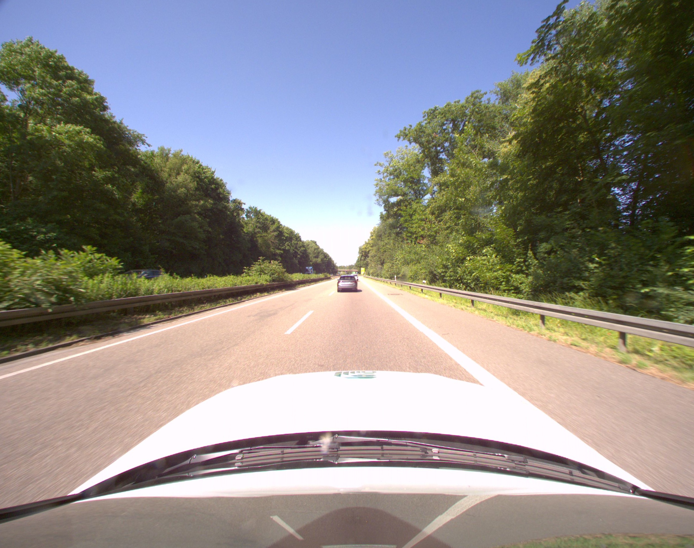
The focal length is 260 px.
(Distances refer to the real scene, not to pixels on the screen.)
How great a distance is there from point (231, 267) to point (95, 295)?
46012 mm

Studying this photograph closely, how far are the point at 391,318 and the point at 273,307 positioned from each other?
613cm

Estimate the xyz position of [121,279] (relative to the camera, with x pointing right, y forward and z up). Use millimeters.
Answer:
(-7556, 8507, -227)

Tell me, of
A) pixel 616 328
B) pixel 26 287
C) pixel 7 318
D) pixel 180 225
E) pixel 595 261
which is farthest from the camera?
pixel 180 225

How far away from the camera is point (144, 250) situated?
97.0 feet

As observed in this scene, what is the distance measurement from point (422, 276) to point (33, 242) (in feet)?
99.5

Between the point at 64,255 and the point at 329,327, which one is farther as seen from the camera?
the point at 64,255

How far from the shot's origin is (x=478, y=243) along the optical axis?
1499 centimetres

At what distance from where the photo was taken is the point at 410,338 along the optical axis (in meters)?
6.08

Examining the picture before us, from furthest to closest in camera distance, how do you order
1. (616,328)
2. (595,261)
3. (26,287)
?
1. (595,261)
2. (26,287)
3. (616,328)

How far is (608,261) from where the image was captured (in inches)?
300

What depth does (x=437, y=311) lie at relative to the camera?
1032 cm

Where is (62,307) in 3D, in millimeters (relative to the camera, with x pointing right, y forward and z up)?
(-6849, 6145, -824)

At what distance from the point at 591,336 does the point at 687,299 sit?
6.55 feet

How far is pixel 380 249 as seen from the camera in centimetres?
5832

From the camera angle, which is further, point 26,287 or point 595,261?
point 595,261

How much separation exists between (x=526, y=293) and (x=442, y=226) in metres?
15.4

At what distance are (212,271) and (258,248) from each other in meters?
23.8

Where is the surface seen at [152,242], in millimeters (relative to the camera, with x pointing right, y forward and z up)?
(-23578, 30752, 3513)

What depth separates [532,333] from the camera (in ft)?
21.0

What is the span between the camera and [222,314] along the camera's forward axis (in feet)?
32.7

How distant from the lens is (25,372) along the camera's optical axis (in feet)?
13.8

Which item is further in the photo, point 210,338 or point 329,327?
point 329,327
